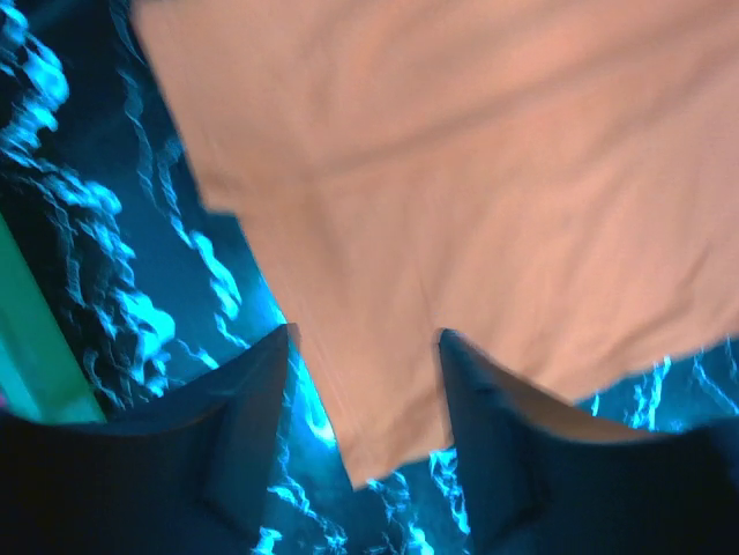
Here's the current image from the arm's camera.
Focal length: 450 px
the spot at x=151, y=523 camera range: 61 millimeters
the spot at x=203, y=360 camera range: 285 millimeters
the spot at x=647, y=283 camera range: 291 millimeters
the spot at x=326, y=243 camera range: 275 millimeters
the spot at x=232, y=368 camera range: 104 millimeters
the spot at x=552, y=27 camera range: 260 millimeters
